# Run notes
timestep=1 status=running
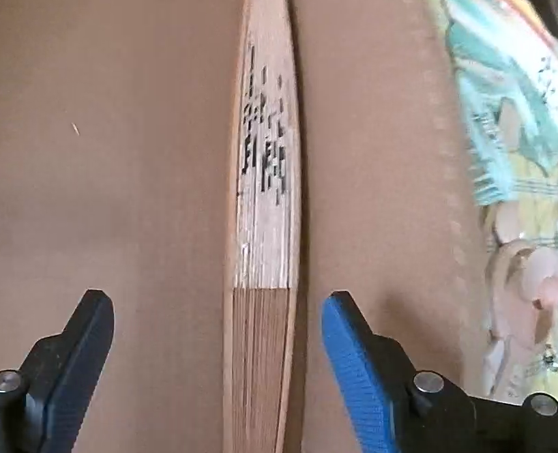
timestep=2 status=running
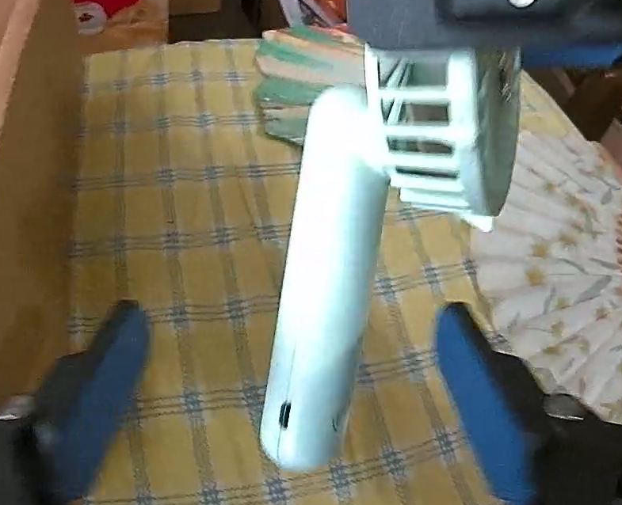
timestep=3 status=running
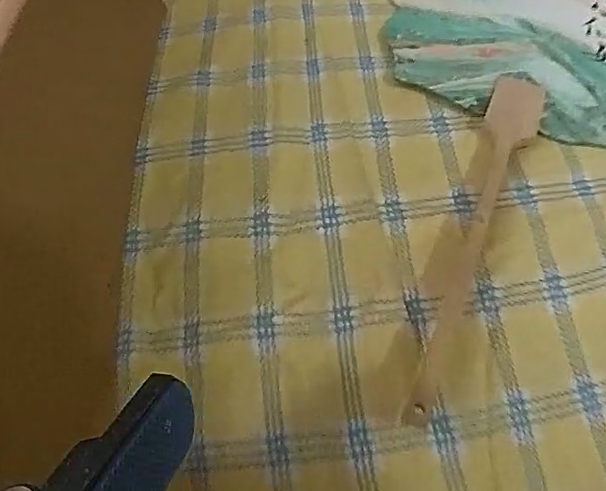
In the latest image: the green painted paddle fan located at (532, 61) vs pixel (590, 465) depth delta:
104 millimeters
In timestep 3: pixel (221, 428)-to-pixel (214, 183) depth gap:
56 millimeters
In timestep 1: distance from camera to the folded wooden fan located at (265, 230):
193 millimeters
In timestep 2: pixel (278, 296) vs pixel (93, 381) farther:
pixel (278, 296)
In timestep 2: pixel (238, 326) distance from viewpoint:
244 millimeters
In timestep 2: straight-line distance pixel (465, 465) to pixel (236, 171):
216 millimeters
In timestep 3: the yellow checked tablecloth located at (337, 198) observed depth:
239 millimeters
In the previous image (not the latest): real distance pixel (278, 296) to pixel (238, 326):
28 millimeters
